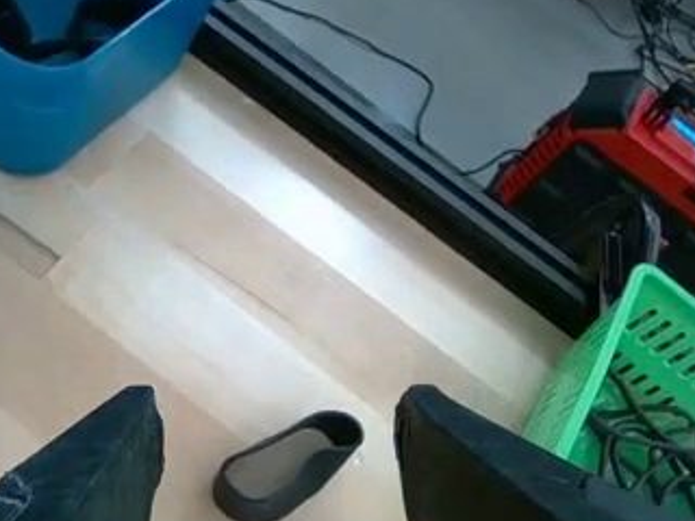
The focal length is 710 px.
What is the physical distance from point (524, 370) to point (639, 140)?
117.1 cm

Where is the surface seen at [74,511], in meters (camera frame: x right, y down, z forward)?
(-0.025, 0.023, 0.062)

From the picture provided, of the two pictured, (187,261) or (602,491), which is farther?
(187,261)

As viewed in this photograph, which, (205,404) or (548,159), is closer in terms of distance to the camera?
(205,404)

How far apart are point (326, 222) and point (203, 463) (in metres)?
0.123

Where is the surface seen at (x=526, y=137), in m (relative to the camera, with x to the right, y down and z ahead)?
(0.439, -0.308, 1.918)

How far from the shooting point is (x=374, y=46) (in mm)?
1845

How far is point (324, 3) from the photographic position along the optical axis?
1850 mm

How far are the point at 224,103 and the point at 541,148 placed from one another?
4.209 ft

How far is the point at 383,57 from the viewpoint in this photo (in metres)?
1.841

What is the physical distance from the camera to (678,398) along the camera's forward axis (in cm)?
31.6

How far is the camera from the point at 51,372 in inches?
8.73

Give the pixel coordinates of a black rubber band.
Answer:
(289, 465)

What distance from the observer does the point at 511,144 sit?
1.874 m

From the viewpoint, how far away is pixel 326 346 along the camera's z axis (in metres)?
0.278

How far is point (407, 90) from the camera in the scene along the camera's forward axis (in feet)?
5.942

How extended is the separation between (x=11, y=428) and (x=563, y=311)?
9.35 inches

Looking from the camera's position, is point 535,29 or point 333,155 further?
point 535,29
